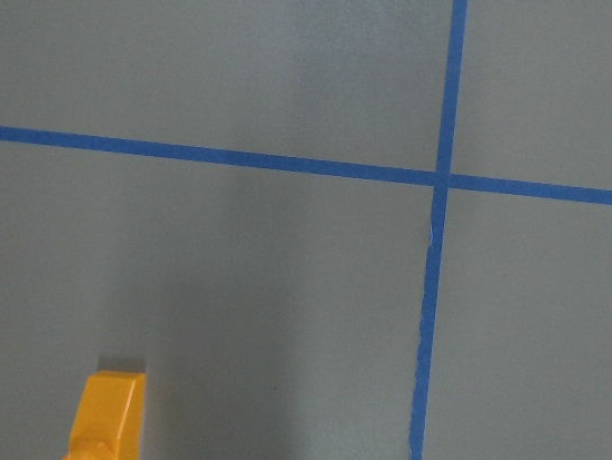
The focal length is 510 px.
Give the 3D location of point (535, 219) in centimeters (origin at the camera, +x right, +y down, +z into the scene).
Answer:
(15.7, -0.7, 34.7)

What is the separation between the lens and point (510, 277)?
13.61 inches

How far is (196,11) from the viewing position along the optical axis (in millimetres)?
365

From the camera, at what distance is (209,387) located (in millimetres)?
350

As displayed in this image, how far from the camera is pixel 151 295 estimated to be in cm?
35.6

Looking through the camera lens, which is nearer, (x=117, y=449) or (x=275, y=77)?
(x=117, y=449)

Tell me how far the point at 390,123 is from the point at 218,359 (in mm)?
200

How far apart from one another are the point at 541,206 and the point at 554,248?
30mm

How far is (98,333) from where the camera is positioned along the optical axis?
356 millimetres

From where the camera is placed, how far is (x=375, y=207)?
352mm

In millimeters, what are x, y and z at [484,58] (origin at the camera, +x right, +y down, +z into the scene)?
(125, -120, 355)

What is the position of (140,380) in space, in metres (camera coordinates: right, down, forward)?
(-0.109, 0.099, 0.344)

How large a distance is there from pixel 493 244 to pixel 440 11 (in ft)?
0.548

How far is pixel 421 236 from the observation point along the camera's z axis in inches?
13.78

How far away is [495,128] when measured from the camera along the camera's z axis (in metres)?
0.352

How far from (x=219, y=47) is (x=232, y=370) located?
0.223 m

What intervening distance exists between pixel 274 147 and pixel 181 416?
0.193 metres

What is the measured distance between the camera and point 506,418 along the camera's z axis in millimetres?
341

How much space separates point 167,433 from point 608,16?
1.376ft

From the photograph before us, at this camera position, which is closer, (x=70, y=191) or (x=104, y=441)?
(x=104, y=441)

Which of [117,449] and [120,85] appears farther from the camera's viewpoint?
[120,85]
